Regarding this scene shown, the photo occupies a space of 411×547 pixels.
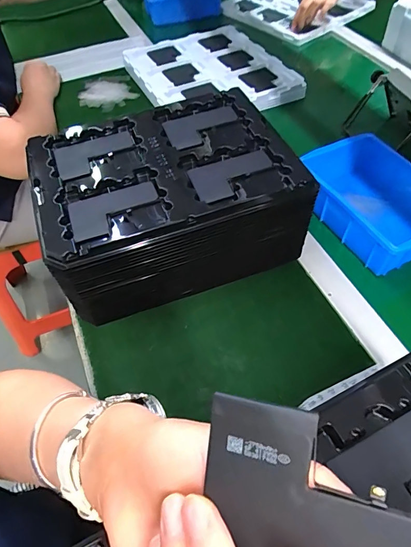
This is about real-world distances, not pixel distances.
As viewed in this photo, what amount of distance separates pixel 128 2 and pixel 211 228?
1.135 m

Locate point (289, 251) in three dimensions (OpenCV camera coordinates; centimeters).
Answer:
(10.9, -2.9, 47.7)

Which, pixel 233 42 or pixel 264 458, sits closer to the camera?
pixel 264 458

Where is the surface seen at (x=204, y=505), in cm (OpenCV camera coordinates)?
(0.0, 8.6, 13.7)

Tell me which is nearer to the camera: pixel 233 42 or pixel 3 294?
pixel 233 42

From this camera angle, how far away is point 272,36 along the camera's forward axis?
0.904 m

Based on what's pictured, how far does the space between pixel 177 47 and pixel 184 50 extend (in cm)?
2.6

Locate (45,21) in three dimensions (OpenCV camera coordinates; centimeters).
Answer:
(-44.0, -69.6, 101.7)

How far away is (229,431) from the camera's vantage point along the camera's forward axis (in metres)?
0.138

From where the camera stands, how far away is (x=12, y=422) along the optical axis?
0.280 metres

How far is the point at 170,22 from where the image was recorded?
1026 millimetres

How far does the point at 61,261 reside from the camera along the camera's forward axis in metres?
0.352

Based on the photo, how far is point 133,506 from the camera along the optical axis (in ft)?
0.535

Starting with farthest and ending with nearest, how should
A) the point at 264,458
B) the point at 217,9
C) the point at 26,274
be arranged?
the point at 26,274
the point at 217,9
the point at 264,458

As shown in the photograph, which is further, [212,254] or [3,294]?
[3,294]

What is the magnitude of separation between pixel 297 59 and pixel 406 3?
244 mm

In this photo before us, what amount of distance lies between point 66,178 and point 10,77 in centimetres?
50.0

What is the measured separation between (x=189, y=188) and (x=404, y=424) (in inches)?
11.35

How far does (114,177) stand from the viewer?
1.374 ft

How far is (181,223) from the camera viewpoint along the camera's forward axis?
371 millimetres

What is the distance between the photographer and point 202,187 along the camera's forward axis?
0.399 m

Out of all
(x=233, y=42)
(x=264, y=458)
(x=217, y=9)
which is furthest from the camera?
(x=217, y=9)

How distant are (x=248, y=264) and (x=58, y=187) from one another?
23.8 centimetres
